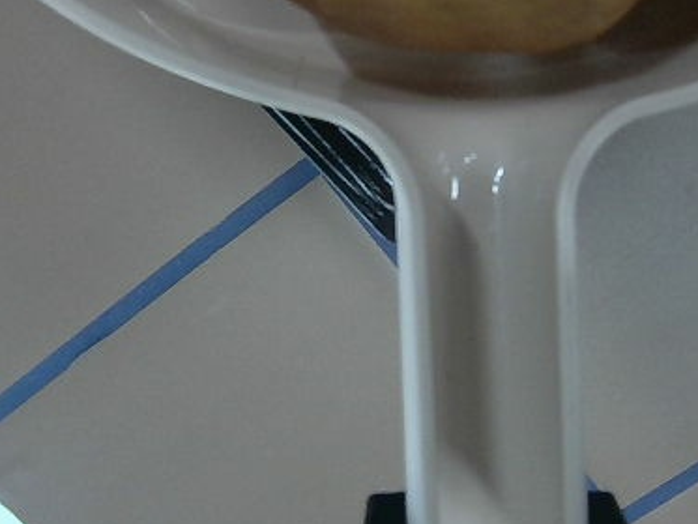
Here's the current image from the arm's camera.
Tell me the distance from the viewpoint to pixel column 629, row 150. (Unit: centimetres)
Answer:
37.1 cm.
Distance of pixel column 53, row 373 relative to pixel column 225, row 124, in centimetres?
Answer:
14.6 cm.
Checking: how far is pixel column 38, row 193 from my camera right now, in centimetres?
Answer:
39.5 cm.
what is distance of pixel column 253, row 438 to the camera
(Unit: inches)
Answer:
17.0 in.
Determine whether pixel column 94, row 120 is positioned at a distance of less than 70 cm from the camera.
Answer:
Yes.
